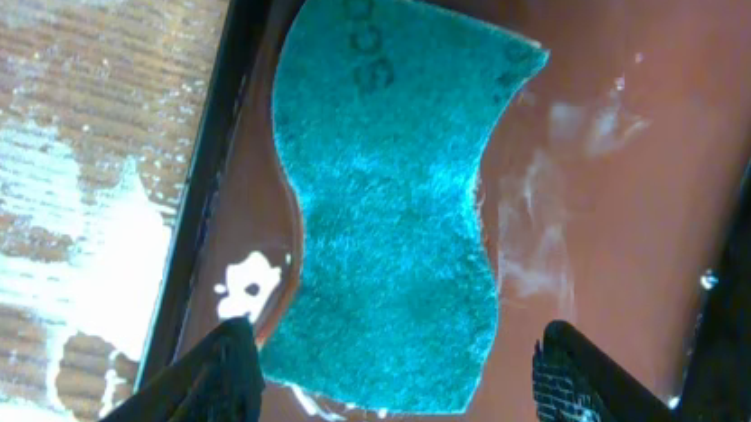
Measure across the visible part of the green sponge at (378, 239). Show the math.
True span ≈ 11.6 cm
Opposite edges: (348, 402), (423, 3)
Span in pixels = √((423 - 348)² + (402 - 3)²) = 406 px
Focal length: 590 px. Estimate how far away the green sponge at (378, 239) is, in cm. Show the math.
Distance = focal length · true span / span in pixels = 590 · 11.6 / 406 = 16.9 cm
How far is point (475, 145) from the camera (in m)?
0.17
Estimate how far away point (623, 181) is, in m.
0.21
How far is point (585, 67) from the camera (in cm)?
20.2
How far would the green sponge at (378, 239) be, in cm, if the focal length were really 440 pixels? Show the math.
Distance = focal length · true span / span in pixels = 440 · 11.6 / 406 = 12.6 cm
